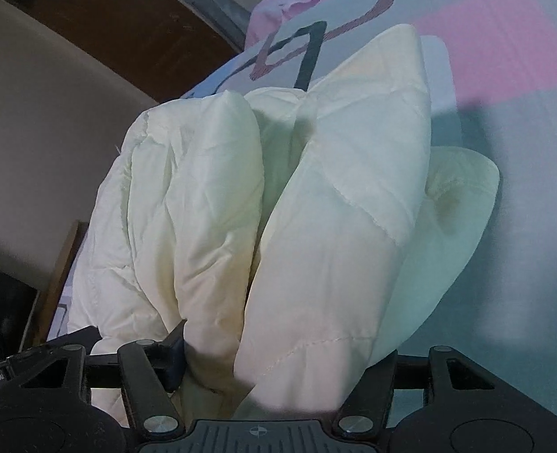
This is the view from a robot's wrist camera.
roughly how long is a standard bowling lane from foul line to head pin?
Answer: It's about 18 metres (60 feet) long.
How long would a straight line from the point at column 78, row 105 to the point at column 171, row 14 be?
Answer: 0.954 metres
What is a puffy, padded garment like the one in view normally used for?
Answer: It's normally worn to keep warm in cold weather.
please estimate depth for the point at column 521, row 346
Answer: 0.092 metres
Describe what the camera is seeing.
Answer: A bunched-up, puffy whitish garment lies on a pastel patterned surface, with black gripper parts along the bottom edge.
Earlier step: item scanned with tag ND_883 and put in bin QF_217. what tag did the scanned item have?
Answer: ND_883
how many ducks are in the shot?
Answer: None.
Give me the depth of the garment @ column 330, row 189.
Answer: 0.089 metres
